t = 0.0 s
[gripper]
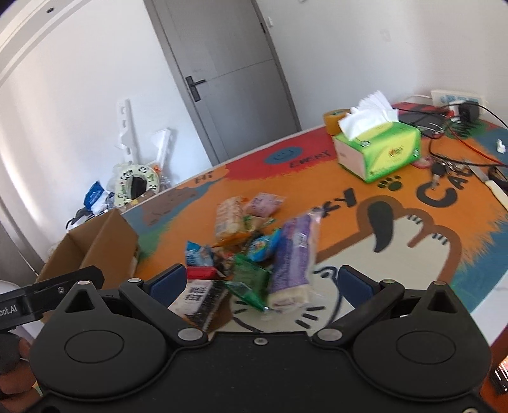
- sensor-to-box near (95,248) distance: 274 mm.
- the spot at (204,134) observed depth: 1886 mm.
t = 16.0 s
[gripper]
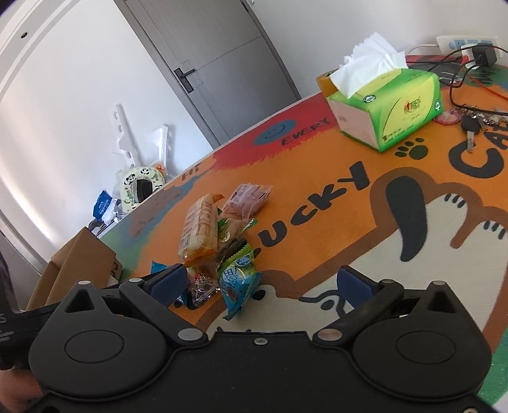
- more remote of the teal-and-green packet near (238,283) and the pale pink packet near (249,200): The pale pink packet.
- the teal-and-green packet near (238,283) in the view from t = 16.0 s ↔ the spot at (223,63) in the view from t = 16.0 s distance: 1861 mm.
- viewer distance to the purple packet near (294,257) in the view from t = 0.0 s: 233 mm.
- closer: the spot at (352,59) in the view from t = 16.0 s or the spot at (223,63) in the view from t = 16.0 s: The spot at (352,59) in the view from t = 16.0 s.
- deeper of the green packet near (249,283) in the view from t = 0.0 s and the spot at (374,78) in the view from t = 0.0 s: The spot at (374,78) in the view from t = 0.0 s.
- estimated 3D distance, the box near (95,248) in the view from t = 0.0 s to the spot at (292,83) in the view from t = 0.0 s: 1864 mm.
